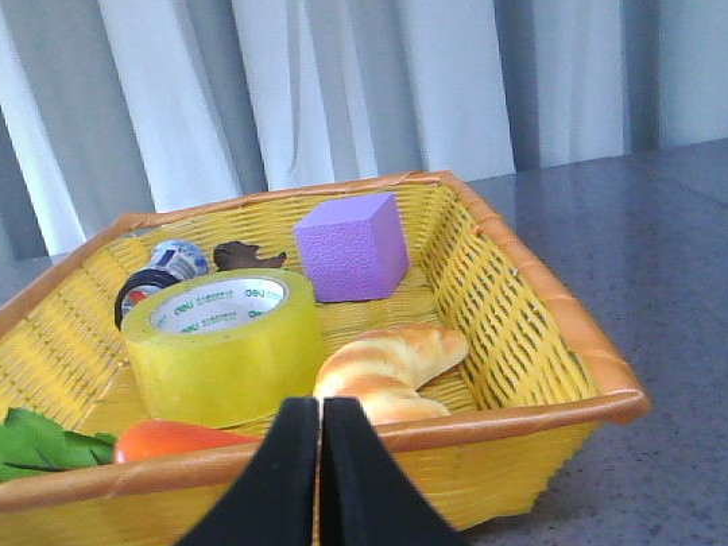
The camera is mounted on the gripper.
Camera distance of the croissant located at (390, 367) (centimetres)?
The distance between the lens and the croissant located at (390, 367) is 30.6 centimetres.
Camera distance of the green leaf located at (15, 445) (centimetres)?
The distance between the lens and the green leaf located at (15, 445) is 26.6 centimetres.
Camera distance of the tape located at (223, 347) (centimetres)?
The distance between the lens and the tape located at (223, 347) is 33.5 centimetres.
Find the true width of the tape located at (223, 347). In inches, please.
Width-wise, the tape located at (223, 347) comes in at 4.1 inches.
